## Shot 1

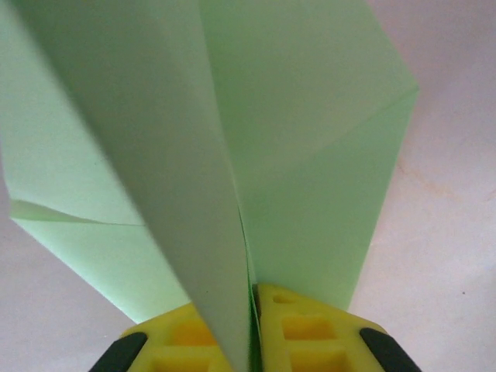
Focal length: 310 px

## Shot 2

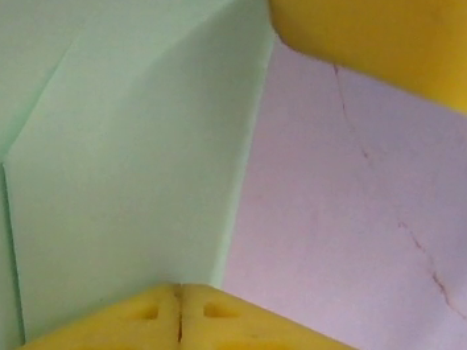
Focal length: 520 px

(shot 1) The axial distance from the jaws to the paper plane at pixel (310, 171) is 0.4 in.
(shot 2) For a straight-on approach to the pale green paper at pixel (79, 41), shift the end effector 0.6 in left and 1.9 in up.
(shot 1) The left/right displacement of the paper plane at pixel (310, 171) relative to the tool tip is 0.6 in right.
